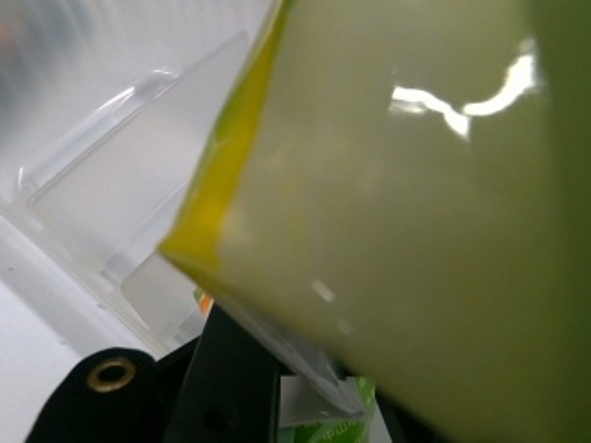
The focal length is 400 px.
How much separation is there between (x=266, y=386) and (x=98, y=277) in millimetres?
160

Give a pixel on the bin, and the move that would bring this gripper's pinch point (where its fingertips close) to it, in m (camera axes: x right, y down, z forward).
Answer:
(71, 139), offset (-0.133, -0.054, 0.112)

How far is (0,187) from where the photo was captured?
203 mm

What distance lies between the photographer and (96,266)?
19.1 cm

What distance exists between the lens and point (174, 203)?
212 mm

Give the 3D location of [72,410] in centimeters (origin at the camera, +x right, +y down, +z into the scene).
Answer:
(-3.2, 2.7, 5.6)

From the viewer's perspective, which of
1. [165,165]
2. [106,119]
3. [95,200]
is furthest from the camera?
[106,119]

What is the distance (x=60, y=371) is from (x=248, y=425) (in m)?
0.16

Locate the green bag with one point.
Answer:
(440, 240)

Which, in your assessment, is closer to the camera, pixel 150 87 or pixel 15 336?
pixel 15 336

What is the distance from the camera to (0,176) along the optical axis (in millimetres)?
202

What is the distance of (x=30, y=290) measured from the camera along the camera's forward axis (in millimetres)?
188

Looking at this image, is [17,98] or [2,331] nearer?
[2,331]

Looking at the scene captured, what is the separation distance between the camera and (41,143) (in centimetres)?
21.6

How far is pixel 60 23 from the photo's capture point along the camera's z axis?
195mm

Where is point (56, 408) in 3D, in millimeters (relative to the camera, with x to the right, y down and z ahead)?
(-34, 27, 56)

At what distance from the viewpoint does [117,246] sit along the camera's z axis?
0.636ft

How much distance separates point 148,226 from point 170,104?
65 mm

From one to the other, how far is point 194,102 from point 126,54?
8.3cm
